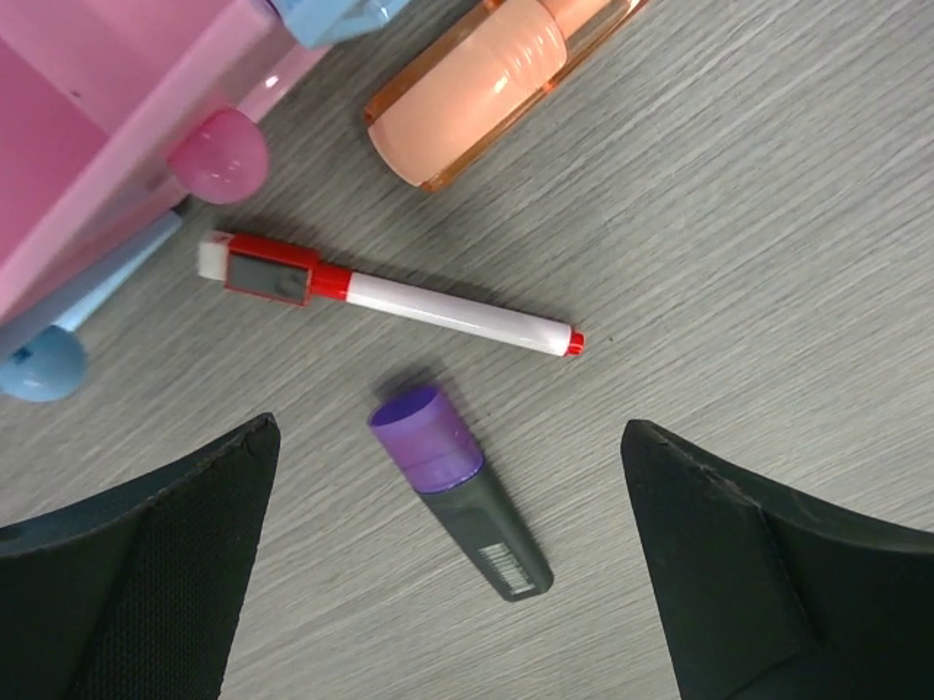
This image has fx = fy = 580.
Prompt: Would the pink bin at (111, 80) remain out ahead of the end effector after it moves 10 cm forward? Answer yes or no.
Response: No.

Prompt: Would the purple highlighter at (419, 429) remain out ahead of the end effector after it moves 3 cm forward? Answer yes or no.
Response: No.

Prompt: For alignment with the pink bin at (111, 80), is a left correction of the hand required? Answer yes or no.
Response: Yes.

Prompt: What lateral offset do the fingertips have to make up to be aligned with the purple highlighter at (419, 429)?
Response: Left: 1.2 cm.

